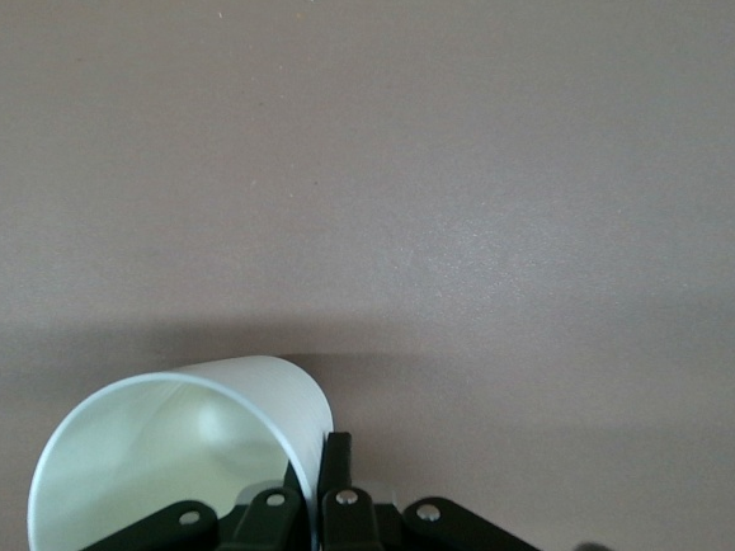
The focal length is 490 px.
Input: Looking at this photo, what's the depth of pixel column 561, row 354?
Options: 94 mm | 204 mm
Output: 204 mm
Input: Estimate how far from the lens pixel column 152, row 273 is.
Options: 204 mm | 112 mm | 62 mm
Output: 204 mm
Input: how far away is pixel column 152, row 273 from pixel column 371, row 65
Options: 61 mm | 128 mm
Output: 128 mm
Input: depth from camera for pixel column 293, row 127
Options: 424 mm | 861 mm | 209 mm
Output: 209 mm
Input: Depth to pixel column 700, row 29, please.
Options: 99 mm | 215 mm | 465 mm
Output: 215 mm
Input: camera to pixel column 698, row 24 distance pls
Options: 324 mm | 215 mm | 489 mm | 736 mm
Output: 215 mm
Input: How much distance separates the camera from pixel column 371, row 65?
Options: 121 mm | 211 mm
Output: 211 mm
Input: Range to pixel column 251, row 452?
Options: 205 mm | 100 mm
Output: 205 mm
